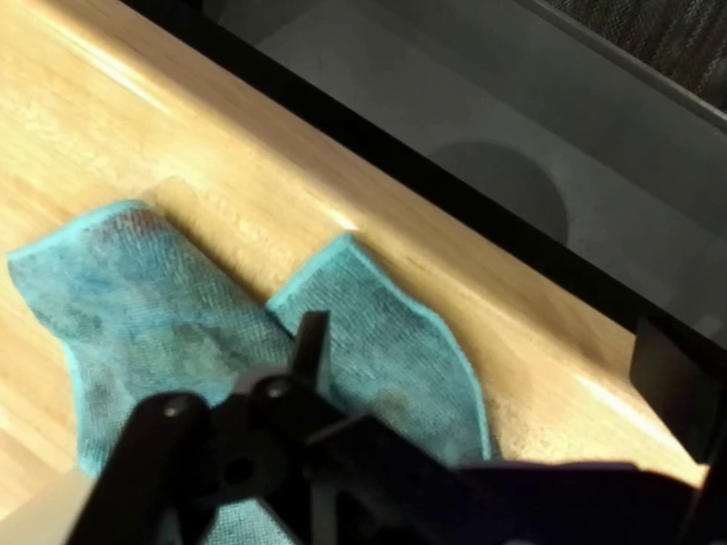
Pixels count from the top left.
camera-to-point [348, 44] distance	115.9 centimetres
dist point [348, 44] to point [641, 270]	75.1 centimetres
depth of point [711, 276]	102.4 centimetres
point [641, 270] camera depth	107.5 centimetres
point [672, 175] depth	99.2 centimetres
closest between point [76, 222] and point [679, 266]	point [76, 222]
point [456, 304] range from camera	18.3 centimetres
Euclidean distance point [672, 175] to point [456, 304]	98.6 centimetres
